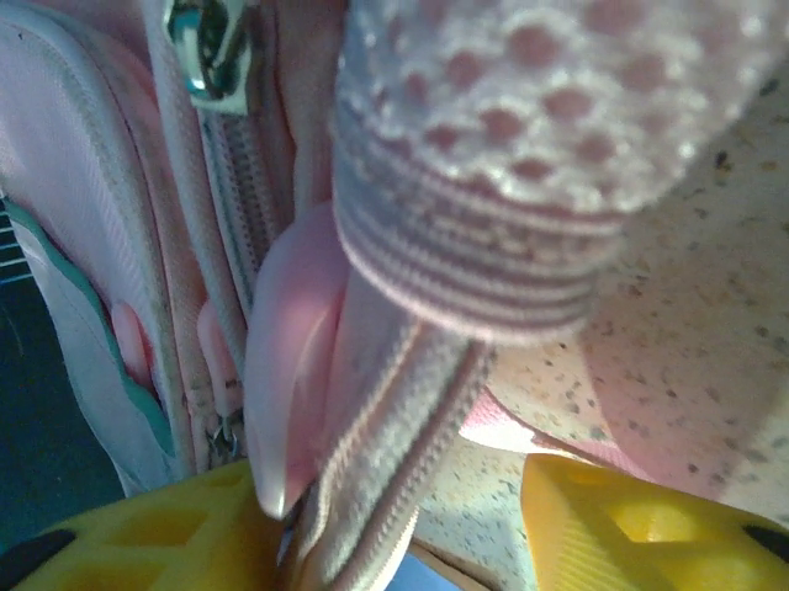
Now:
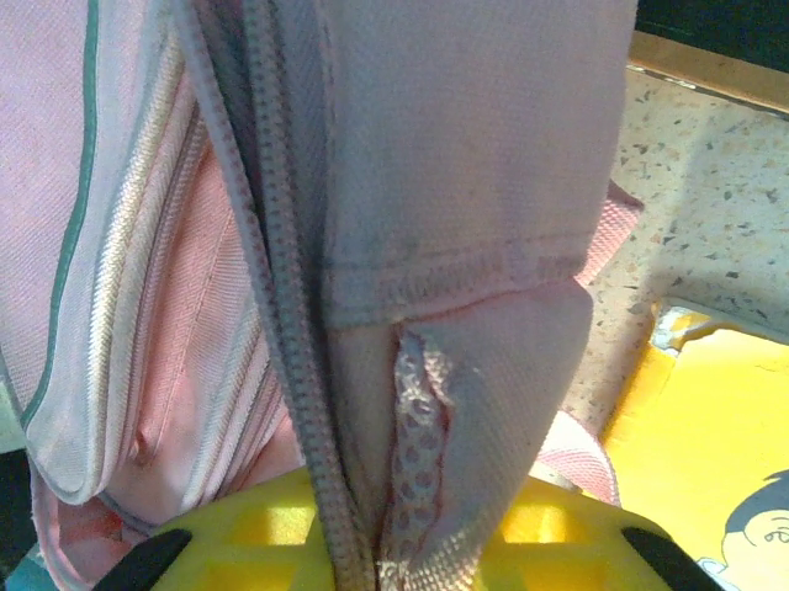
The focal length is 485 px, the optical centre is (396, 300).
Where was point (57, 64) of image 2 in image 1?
out of view
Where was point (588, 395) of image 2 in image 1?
out of view
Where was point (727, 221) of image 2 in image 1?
out of view
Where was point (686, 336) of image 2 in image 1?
out of view
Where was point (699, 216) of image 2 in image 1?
out of view
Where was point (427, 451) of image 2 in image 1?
moved
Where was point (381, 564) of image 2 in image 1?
moved
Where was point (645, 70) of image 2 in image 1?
out of view
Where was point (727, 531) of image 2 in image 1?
out of view
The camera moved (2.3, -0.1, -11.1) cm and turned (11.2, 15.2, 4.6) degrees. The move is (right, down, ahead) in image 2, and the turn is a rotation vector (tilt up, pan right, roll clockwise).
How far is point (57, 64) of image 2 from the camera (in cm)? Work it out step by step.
Same point in image 1: out of view, so can't triangulate
Depth ≈ 13.4 cm
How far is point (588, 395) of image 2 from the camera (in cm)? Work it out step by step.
Same point in image 1: out of view, so can't triangulate
Depth ≈ 16.7 cm
